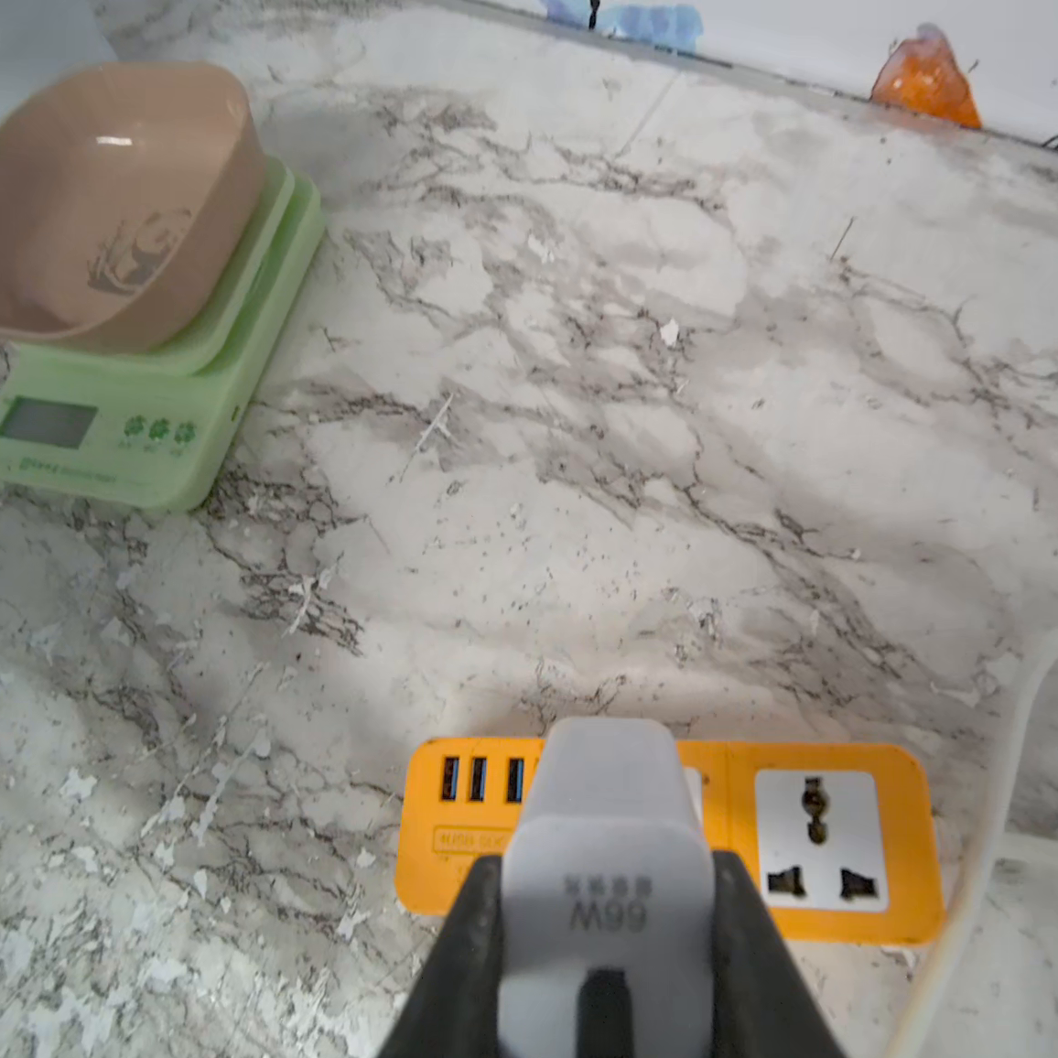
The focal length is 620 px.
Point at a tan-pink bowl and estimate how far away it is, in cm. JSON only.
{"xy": [81, 238], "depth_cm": 30.5}
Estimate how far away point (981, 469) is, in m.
0.234
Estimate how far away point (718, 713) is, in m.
0.219
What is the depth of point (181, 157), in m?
0.306
